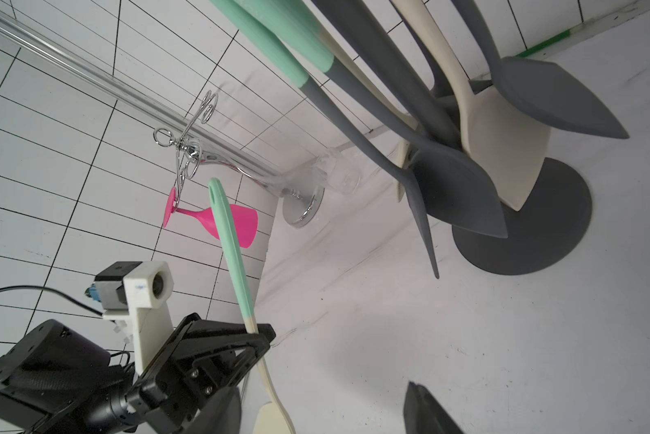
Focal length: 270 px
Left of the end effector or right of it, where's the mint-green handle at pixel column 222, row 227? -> left
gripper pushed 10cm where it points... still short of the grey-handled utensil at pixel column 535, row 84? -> Yes.
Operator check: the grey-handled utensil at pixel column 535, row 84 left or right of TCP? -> right
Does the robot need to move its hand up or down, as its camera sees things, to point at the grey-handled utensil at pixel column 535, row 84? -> up
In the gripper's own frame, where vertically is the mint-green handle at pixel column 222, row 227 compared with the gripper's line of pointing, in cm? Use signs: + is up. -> 0.2
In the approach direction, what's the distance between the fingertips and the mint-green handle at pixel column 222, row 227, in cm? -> 13.8
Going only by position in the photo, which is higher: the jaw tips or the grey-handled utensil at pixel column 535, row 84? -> The grey-handled utensil at pixel column 535, row 84.
